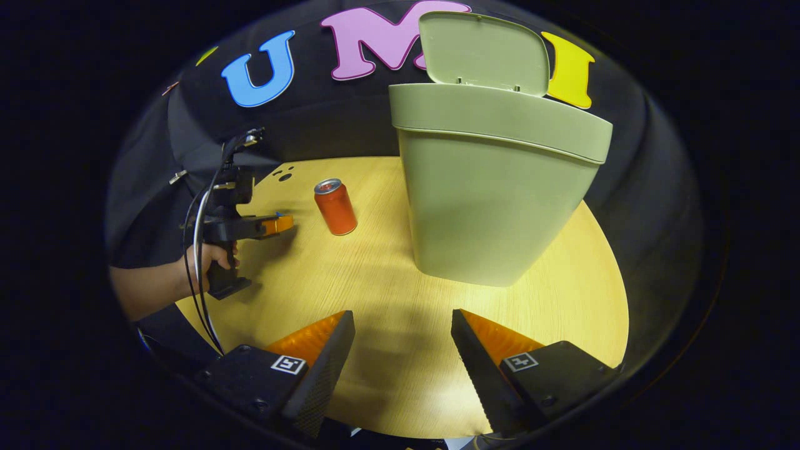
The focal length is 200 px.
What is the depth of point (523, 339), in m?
0.085
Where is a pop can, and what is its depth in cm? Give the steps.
Pixel: (335, 206)
Opposite edges: (320, 212), (351, 202)
Size in pixels = √((351 - 320)² + (212 - 202)²) = 33 px
Actual size ≈ 6.0 cm
Distance = focal length · actual size / size in pixels = 200 · 6.0 / 33 = 36.4 cm
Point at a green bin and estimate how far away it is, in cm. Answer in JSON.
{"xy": [494, 187], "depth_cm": 14.7}
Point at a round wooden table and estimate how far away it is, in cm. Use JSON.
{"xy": [387, 294], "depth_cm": 28.7}
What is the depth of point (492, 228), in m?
0.181
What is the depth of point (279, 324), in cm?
25.9
